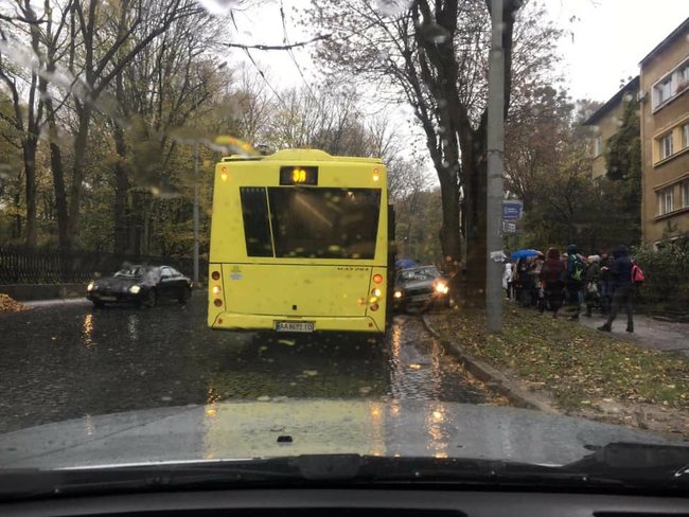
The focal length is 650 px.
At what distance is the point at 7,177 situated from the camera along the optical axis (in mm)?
33562

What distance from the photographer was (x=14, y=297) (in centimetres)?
2136

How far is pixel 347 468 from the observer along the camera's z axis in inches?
83.9

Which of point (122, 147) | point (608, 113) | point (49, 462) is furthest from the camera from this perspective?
point (608, 113)

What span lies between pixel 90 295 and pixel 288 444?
60.7 feet

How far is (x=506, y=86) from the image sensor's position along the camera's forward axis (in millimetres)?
14484

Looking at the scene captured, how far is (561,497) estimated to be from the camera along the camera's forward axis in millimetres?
2086

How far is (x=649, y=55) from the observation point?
90.0 feet

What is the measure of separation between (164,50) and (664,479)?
82.9 feet

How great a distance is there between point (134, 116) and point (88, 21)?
404 cm

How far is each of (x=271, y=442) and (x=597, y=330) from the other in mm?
11792

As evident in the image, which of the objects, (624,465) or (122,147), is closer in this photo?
(624,465)

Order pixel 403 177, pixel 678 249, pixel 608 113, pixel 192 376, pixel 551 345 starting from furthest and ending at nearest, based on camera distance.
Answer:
pixel 403 177 → pixel 608 113 → pixel 678 249 → pixel 551 345 → pixel 192 376

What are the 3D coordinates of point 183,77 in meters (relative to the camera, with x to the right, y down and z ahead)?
(-6.77, -7.62, 27.48)

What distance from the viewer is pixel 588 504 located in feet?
6.72

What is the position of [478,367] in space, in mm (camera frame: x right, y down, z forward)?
(1790, 1450, 8703)

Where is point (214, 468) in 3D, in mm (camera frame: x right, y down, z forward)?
(-432, 700, 2170)

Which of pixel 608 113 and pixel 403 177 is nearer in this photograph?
pixel 608 113

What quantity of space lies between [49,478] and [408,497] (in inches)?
46.3

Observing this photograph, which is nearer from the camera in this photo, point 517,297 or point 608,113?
point 517,297

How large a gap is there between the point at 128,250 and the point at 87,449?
37194mm

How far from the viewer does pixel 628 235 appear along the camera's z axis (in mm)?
31188

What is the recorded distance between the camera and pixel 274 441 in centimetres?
270
